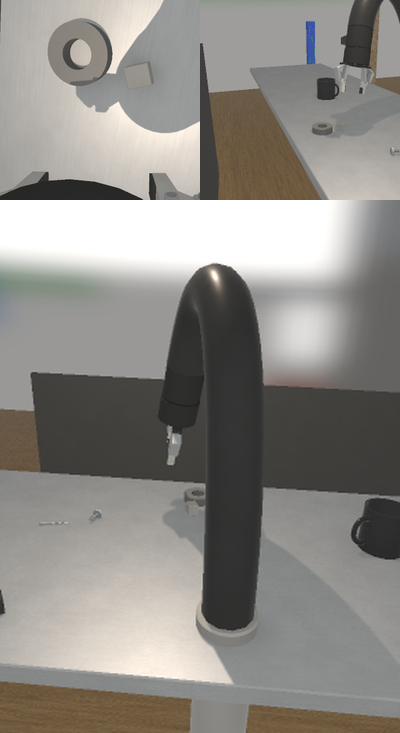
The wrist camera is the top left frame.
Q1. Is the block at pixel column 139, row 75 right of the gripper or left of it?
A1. right

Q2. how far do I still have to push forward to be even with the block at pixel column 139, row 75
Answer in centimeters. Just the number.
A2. 10.0

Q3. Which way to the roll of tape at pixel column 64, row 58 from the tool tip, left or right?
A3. left

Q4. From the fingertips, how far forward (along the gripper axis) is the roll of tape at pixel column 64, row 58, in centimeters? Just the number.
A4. 12.3

